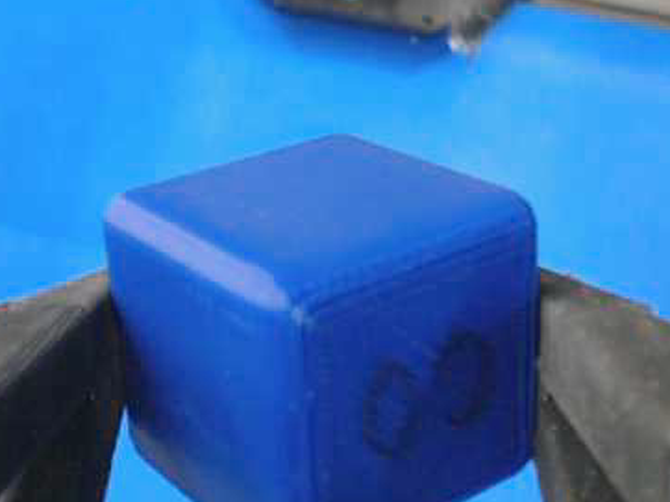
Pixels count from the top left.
[request] What depth does the camera see the block located at <322, 345> at (mm)? Roughly is fine. Number only.
[reply] 122
[request] What depth does the camera see the spot at <371, 286> at (mm)? Roughly is fine. Number only.
[reply] 125
[request] What depth does the camera see the spot at <276, 43> at (mm)? Roughly is fine. Number only.
[reply] 622
[request] What depth does the camera see the spot at <335, 217> at (mm)? Roughly is fine. Number only.
[reply] 135
